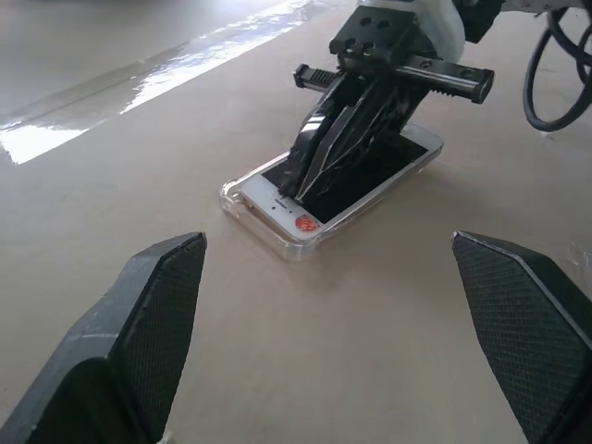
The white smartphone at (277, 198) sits 7.3 inches from the camera.
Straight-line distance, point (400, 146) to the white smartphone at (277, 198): 3.4 inches.
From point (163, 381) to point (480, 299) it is 2.9 inches.
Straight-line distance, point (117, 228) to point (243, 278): 2.6 inches.
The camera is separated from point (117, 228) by 6.9 inches.
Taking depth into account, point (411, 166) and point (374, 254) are 2.6 inches apart.
